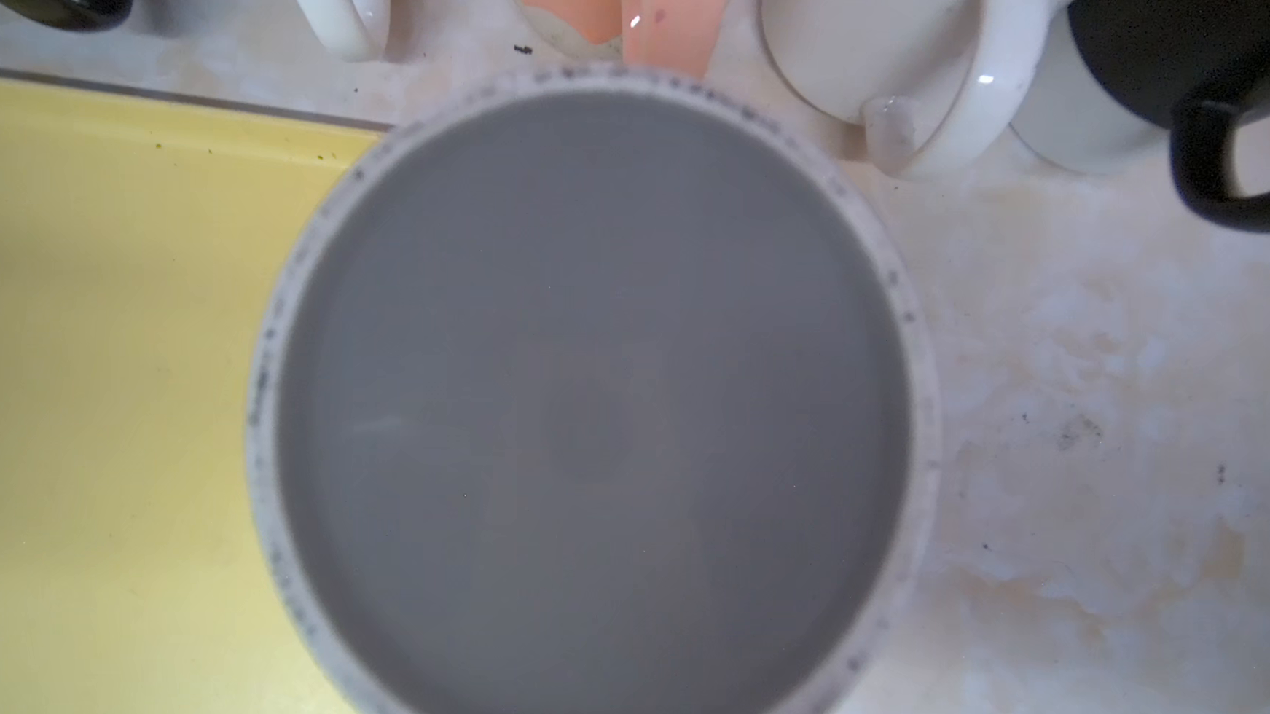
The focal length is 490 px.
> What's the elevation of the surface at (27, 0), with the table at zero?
4.1 cm.
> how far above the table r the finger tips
7.0 cm.
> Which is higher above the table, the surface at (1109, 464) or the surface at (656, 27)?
The surface at (656, 27).
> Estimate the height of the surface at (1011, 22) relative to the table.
6.6 cm.
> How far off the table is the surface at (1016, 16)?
6.7 cm.
